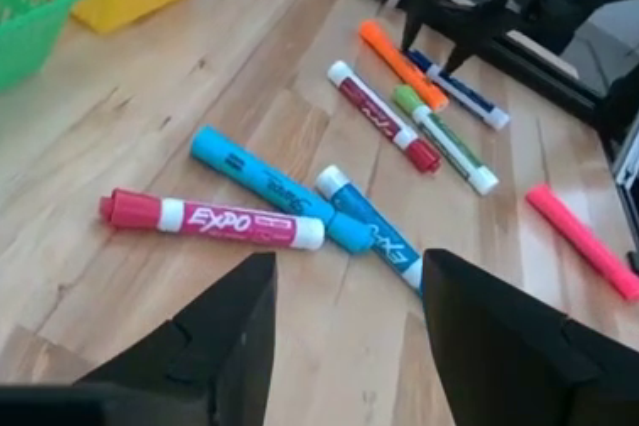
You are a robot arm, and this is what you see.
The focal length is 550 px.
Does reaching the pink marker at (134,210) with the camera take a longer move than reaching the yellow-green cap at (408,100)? No
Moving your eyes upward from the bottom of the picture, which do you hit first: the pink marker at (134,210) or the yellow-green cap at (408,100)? The pink marker
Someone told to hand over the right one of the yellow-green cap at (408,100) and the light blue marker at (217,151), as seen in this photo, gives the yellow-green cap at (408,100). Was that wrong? No
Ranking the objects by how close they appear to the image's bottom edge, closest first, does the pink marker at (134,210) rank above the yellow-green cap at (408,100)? Yes
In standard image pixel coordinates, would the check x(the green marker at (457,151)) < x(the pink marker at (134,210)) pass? No
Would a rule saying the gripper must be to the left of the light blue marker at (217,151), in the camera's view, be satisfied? No
